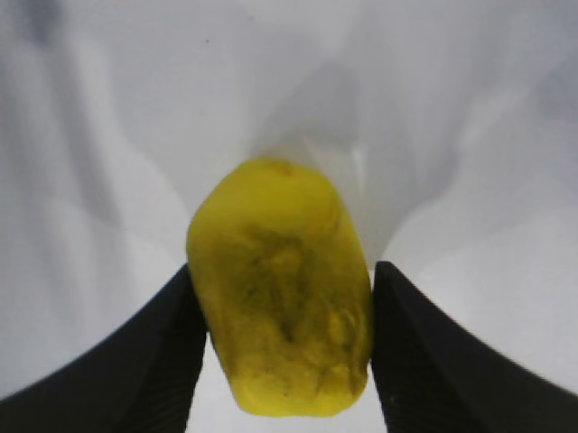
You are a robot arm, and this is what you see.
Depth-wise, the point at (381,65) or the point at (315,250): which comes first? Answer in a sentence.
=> The point at (381,65) and the point at (315,250) differ in depth, and the closer of them is the point at (315,250).
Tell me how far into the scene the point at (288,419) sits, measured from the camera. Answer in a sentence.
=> The distance between the camera and the point at (288,419) comes out to 177 mm.
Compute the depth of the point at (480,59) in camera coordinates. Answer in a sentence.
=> Seen from the camera, the point at (480,59) lies at a depth of 124 mm.
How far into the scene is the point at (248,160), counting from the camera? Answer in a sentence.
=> Measured from the camera, the point at (248,160) is 135 mm away.
